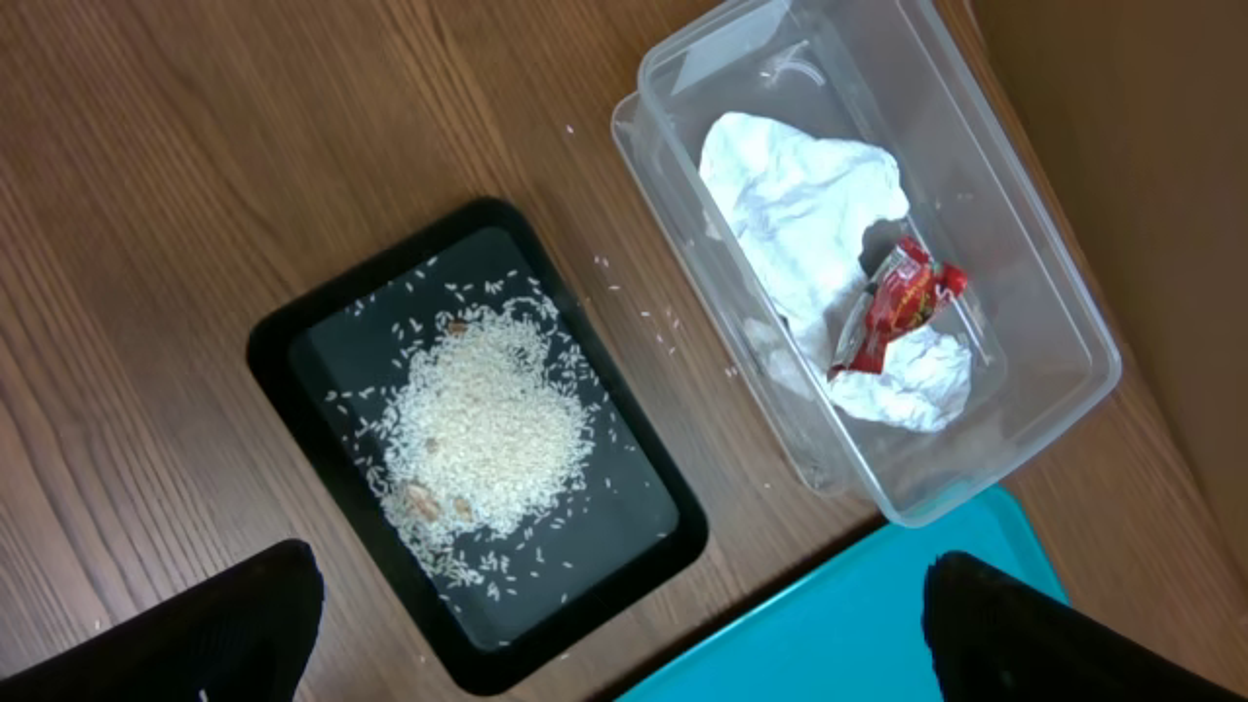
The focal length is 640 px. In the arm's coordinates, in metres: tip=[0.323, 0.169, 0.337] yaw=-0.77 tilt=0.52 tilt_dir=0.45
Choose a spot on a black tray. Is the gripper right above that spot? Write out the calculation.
Black tray: at (293, 351)
Going straight down, the gripper lands at: (528, 419)
Gap right in the picture ≈ -0.151 m
Gap up in the picture ≈ 0.043 m
Picture right, in the arm's axes = (cos(yaw), sin(yaw)) = (cos(-0.77), sin(-0.77)) = (0.718, -0.696)
Picture up, in the arm's axes = (-sin(yaw), cos(yaw)) = (0.696, 0.718)
Move = gap right * picture right + gap up * picture up = -0.151 * (0.718, -0.696) + 0.043 * (0.696, 0.718) = (-0.078, 0.136) m
Target = tip + move = (0.323, 0.169) + (-0.078, 0.136) = (0.245, 0.305) m
Distance to move = sqrt((-0.078)^2 + 0.136^2) = 0.157 m
Lined up (within 0.02 m)? 0.157 >= 0.02, so no
